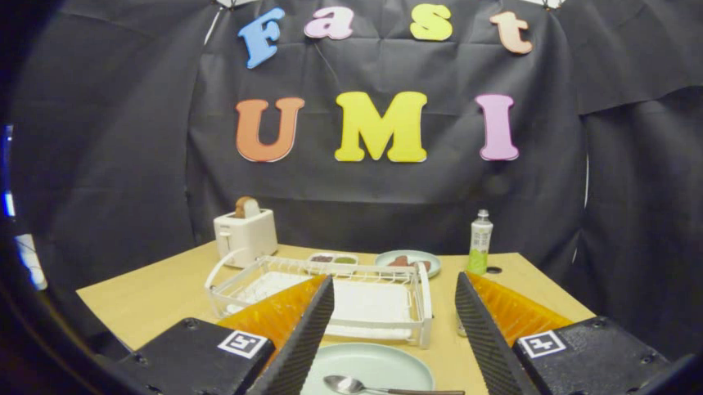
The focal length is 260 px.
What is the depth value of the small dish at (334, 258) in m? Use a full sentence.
Seen from the camera, the small dish at (334, 258) lies at a depth of 0.839 m.
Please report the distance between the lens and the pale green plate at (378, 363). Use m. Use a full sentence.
The camera sees the pale green plate at (378, 363) at a depth of 0.328 m.
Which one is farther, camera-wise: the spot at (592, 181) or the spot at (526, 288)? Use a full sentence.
Of the two, the spot at (592, 181) and the spot at (526, 288), the farther is the spot at (592, 181).
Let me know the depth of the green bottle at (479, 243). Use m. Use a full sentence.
The green bottle at (479, 243) sits 0.653 m from the camera.
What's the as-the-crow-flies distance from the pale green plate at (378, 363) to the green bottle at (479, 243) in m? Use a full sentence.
The segment joining the pale green plate at (378, 363) and the green bottle at (479, 243) has a length of 0.479 m.
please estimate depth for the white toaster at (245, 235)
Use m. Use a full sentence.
The distance between the camera and the white toaster at (245, 235) comes out to 0.692 m.
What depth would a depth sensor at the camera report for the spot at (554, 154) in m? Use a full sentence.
The estimated depth of the spot at (554, 154) from the camera is 0.828 m.
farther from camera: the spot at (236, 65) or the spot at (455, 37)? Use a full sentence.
As for the spot at (236, 65) and the spot at (455, 37), the farther away is the spot at (236, 65).
